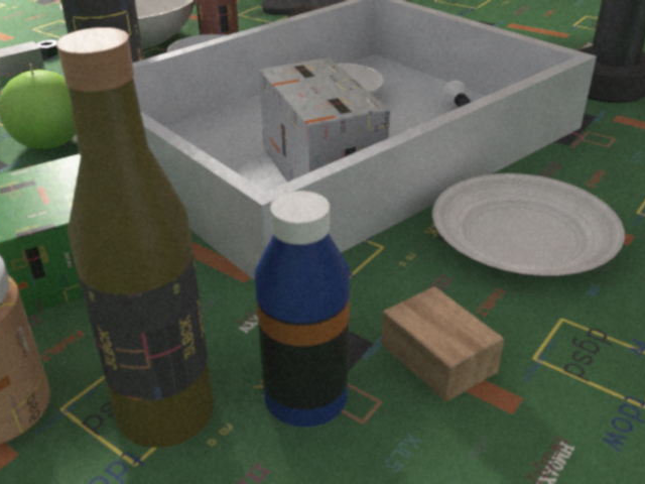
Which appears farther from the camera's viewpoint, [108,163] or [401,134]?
[401,134]

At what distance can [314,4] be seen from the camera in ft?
3.478

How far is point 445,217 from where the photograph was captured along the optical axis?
0.576m

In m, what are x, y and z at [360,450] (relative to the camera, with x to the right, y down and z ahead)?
(0.021, 0.119, 0.408)

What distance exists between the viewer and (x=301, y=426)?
420mm

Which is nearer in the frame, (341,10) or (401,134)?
(401,134)

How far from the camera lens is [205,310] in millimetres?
508

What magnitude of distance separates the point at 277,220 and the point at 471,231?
266mm

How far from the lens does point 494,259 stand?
1.774 feet

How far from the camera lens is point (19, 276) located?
1.587 feet

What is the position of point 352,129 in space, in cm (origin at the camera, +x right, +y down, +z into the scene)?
(2.4, -9.0, 57.3)

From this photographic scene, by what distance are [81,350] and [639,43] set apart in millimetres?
640

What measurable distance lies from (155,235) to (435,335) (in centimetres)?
19.4

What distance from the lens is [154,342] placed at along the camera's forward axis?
1.189 ft

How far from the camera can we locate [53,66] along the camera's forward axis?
2.960 ft

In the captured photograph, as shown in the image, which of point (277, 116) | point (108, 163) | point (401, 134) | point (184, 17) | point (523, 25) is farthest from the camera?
point (523, 25)

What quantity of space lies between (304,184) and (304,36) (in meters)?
0.371

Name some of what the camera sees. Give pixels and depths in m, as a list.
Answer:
- plate (528, 224): 0.588 m
- box (316, 116): 0.568 m
- bulb (456, 94): 0.759 m
